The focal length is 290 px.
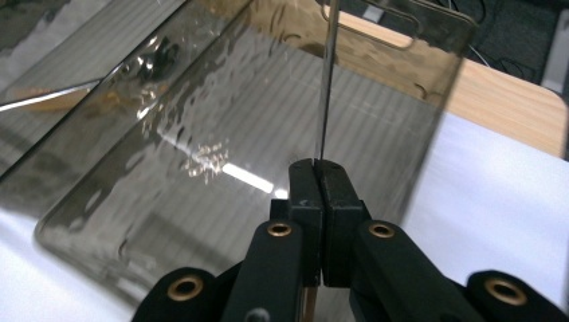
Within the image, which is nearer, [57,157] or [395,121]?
[57,157]

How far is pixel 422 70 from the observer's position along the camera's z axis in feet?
0.816

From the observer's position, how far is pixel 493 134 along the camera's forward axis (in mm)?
254

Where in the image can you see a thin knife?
[326, 81]

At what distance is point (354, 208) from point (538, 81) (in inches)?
56.18

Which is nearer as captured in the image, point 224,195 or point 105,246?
point 105,246

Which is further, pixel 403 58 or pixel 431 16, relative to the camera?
pixel 403 58

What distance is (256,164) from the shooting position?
23.6 cm

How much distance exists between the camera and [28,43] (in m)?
0.265

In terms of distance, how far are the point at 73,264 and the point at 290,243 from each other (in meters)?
0.121

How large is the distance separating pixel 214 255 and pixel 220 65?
14.9 cm

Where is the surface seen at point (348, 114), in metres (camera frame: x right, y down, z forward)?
(0.056, -0.041, 0.257)

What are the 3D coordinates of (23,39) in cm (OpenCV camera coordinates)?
(-23.4, -10.9, 26.0)

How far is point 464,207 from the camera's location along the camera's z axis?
22.7 cm

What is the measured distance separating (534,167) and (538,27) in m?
1.410

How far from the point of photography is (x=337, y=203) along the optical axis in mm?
78

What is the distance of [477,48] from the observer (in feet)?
3.831

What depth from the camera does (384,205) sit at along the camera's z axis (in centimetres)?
22.1
